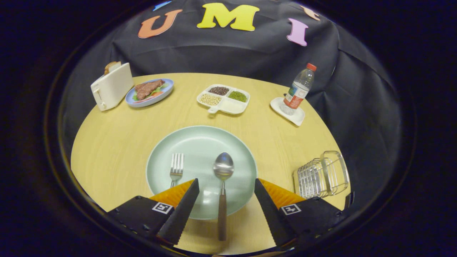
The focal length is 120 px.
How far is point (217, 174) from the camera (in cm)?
18.6
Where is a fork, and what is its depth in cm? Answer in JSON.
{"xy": [176, 168], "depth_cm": 18.0}
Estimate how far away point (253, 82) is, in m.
0.554
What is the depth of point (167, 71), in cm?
57.9
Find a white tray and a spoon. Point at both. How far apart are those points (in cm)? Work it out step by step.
White tray: pixel (224, 99), depth ≈ 35.7 cm
Spoon: pixel (222, 189), depth ≈ 16.8 cm
Difference across the image ≈ 22.8 cm
Depth difference = 35.7 − 16.8 = 18.9 cm
Straight-line distance = √(difference across the image² + depth difference²) = √(22.8² + 18.9²) = 29.6 cm
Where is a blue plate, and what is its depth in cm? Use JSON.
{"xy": [150, 93], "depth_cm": 30.4}
